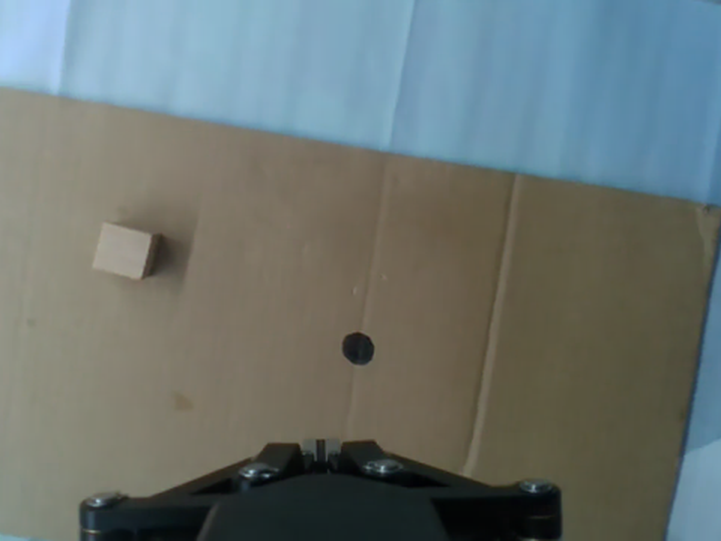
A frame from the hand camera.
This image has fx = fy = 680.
How wide does the block measure in centimetres?
3.4 cm

Find the depth of the block. Answer in centimetres.
41.1 cm

